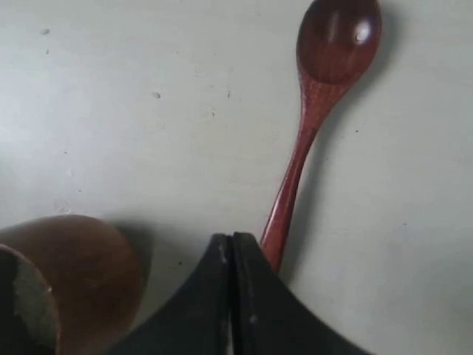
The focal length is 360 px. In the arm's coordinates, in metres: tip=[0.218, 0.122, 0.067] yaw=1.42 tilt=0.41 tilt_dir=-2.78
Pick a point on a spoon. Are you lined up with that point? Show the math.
Spoon: at (341, 29)
Going straight down, the gripper lands at: (262, 221)
Offset right in the image ≈ 0.038 m
Offset up in the image ≈ 0.099 m
Image right, in the arm's axes = (cos(yaw), sin(yaw)) = (cos(1.42), sin(1.42)) = (0.150, 0.989)
Image up, in the arm's axes = (-sin(yaw), cos(yaw)) = (-0.989, 0.150)
Move = offset right · image right + offset up · image up = 0.038 · (0.150, 0.989) + 0.099 · (-0.989, 0.150) = (-0.092, 0.052) m
Target = tip + move = (0.218, 0.122) + (-0.092, 0.052) = (0.126, 0.174) m
Distance to move = √((-0.092)² + 0.052²) = 0.106 m
Lined up (within 0.02 m)? 0.106 ≥ 0.02, so no
